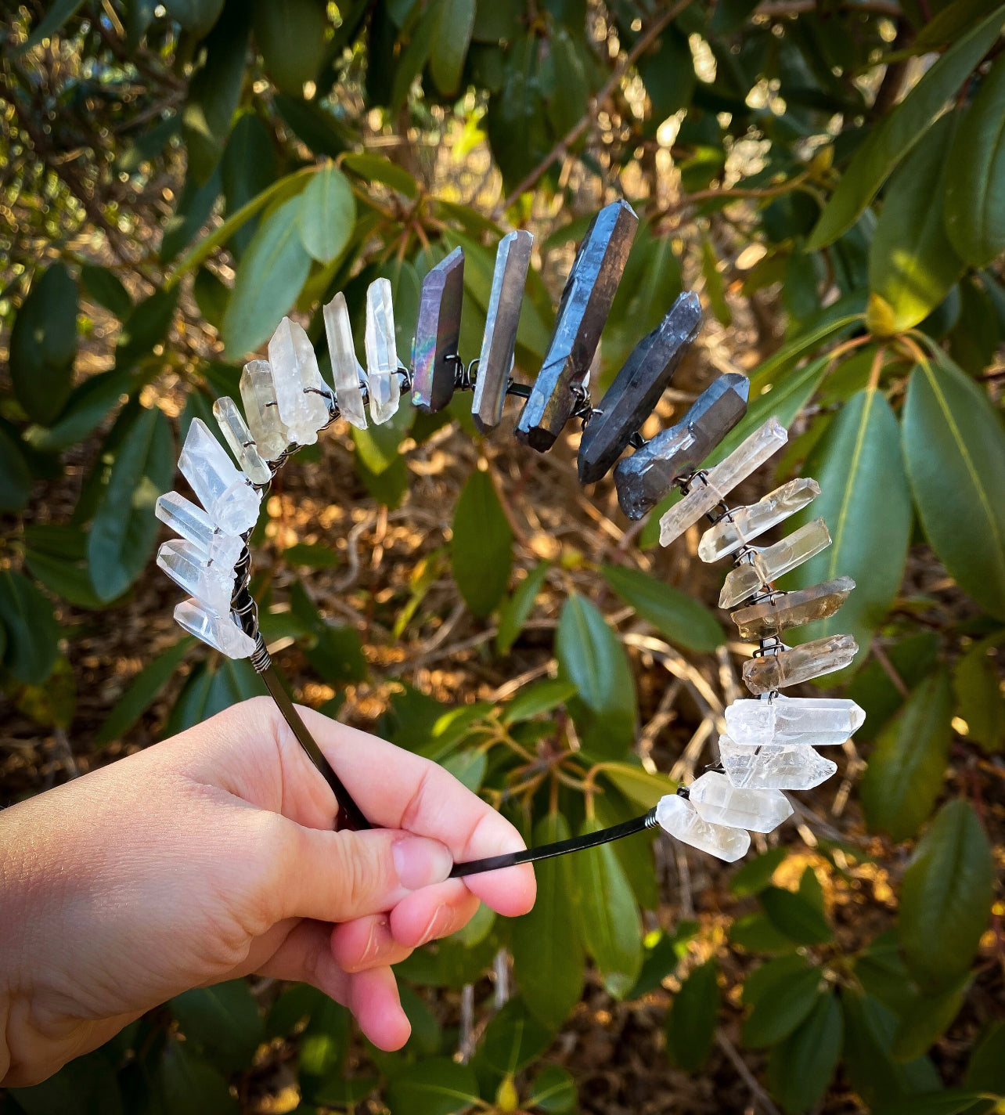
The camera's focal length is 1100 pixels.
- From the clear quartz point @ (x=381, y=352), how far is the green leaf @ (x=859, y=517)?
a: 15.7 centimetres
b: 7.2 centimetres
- a: 15.7 centimetres
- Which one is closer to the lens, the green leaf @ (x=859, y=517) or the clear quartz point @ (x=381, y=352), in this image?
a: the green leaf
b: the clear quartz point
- b: the clear quartz point
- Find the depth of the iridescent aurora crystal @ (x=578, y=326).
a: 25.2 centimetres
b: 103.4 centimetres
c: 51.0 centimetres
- a: 25.2 centimetres
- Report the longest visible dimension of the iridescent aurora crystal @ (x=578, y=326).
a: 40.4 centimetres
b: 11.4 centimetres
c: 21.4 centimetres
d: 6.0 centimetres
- d: 6.0 centimetres
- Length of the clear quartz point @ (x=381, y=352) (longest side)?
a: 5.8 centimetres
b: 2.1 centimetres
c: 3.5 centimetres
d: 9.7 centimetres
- c: 3.5 centimetres
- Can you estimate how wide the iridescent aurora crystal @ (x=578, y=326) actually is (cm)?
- 1.1 centimetres
